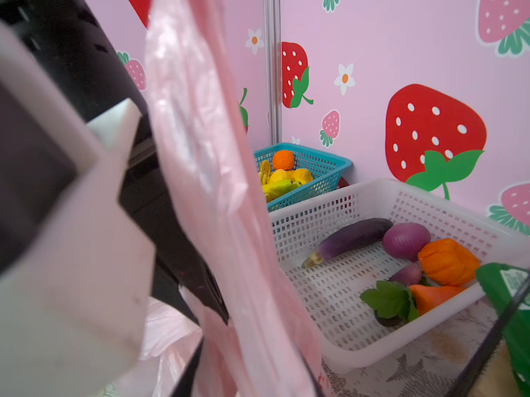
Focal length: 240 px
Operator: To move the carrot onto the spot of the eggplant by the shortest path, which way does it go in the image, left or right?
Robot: left
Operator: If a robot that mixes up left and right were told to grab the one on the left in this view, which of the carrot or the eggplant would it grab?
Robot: the carrot
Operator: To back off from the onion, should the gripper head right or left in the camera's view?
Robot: left
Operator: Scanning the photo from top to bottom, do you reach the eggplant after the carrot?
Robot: no
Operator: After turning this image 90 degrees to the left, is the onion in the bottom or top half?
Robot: top
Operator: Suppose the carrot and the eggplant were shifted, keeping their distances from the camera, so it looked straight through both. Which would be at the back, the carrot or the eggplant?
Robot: the eggplant
